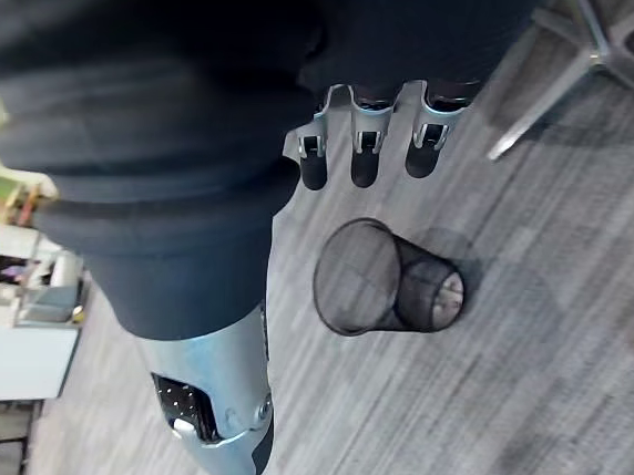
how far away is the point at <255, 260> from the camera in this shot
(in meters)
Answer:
0.067
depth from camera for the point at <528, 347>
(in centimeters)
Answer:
59.5
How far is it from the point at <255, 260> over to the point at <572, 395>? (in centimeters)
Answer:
67.6
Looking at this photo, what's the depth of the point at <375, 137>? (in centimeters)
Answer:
18.1
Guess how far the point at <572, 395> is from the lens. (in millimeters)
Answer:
531
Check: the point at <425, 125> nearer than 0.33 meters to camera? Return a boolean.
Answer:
True
